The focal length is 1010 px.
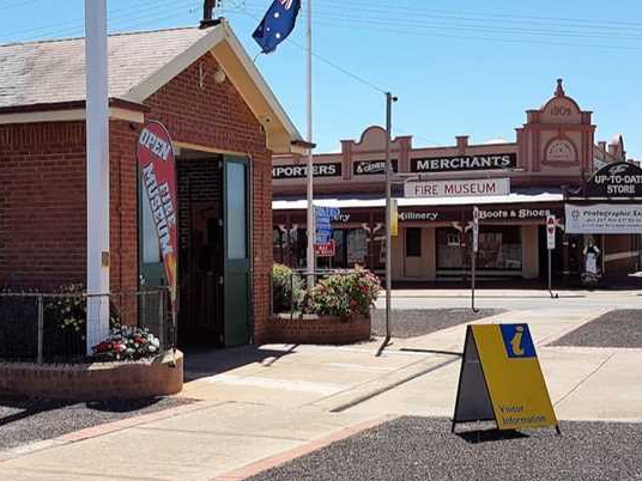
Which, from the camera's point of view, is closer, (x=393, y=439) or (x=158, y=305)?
(x=393, y=439)

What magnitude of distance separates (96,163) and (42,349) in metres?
2.11

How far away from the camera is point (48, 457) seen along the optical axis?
7749mm

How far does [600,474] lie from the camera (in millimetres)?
7190

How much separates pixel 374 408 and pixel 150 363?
2377mm

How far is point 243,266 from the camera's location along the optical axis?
15654 millimetres

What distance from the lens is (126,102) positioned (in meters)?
11.9

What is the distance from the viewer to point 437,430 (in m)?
8.74

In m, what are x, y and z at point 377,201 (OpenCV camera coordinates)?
(2.33, -1.60, 41.58)

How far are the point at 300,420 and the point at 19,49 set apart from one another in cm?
811

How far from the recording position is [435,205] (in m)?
39.1

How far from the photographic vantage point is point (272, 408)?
10.1 meters

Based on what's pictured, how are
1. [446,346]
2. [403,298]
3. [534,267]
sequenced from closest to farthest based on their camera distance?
[446,346] → [403,298] → [534,267]

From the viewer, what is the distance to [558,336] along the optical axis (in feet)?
57.7

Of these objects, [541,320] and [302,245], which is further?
[302,245]

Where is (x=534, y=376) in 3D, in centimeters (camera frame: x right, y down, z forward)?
(184, 117, 883)

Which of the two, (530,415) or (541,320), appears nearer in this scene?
(530,415)

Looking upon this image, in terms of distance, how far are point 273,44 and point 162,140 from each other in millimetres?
7385

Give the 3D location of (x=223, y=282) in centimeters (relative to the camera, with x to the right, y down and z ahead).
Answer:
(-146, 64, 1516)

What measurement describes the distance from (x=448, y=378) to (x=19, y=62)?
23.8 feet

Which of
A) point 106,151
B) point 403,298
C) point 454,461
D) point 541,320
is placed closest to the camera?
point 454,461

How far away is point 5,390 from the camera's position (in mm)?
10586

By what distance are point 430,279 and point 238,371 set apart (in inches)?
1158
